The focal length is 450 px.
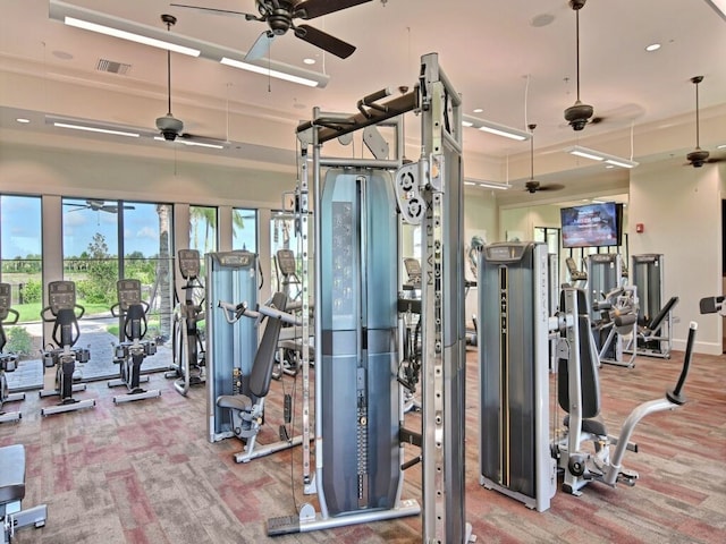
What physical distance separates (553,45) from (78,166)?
611 cm

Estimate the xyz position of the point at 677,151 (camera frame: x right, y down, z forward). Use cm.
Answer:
(503, -193, 723)

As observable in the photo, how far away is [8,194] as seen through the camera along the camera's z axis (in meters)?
5.77

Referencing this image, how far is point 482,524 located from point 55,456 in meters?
3.36

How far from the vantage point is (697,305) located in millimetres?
7562

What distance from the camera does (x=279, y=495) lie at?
3.00 meters

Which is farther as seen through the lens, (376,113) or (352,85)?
(352,85)

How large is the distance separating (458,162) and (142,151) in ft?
19.1

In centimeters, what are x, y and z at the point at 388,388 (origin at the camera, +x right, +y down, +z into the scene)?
(15, 68, 264)

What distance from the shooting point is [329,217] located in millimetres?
2539

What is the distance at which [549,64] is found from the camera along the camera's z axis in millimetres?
5301

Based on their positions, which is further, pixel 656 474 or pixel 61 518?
pixel 656 474

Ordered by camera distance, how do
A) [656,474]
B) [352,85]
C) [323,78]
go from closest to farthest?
[656,474] < [323,78] < [352,85]

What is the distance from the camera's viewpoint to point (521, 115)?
23.5 feet

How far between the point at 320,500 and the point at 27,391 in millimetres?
5061

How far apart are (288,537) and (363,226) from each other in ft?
5.86

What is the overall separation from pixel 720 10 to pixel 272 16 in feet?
12.3

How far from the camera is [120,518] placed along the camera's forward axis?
2727 mm

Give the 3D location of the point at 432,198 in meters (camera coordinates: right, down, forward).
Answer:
(0.28, -0.29, 1.82)

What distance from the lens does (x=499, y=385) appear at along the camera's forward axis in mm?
2918

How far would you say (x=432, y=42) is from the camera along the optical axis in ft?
15.4

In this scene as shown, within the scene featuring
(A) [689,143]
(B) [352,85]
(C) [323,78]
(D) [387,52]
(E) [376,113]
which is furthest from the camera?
(A) [689,143]

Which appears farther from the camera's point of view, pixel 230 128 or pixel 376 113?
pixel 230 128
